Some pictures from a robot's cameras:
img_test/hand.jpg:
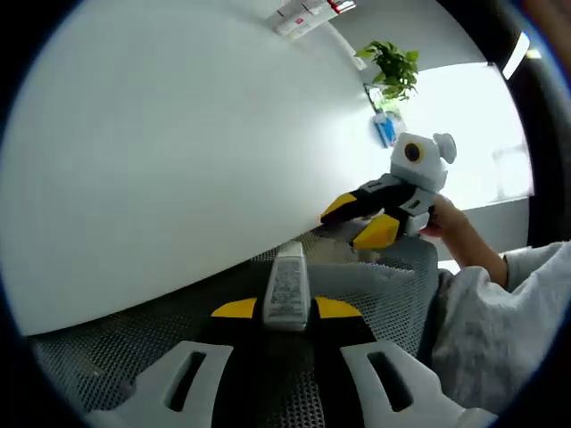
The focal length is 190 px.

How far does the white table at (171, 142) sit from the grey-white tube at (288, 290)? around 13.3 centimetres
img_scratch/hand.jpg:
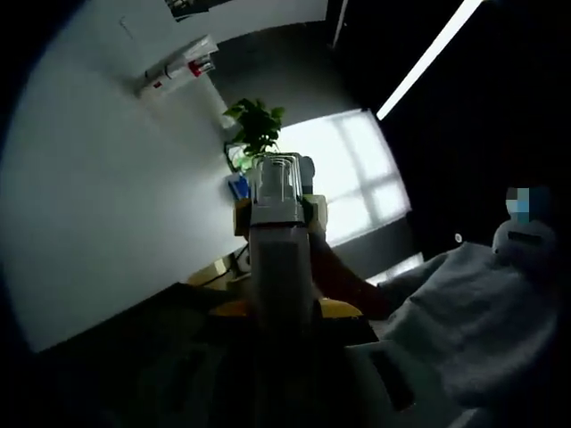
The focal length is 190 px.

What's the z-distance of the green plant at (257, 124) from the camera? around 97.5 centimetres
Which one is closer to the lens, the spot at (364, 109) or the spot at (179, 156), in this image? the spot at (179, 156)
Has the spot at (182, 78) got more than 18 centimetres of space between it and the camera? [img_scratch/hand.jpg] yes
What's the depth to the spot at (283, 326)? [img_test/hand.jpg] around 8.4 centimetres
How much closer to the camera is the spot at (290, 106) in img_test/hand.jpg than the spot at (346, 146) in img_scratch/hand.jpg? 225.7 centimetres
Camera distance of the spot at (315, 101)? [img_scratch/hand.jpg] around 241.6 centimetres
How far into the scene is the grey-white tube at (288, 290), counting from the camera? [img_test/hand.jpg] around 10.8 centimetres
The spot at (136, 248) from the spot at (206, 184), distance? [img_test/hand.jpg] around 7.2 centimetres
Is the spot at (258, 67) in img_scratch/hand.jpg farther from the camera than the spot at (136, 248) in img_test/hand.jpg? yes
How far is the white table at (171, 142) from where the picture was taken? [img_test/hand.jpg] around 11.4 centimetres
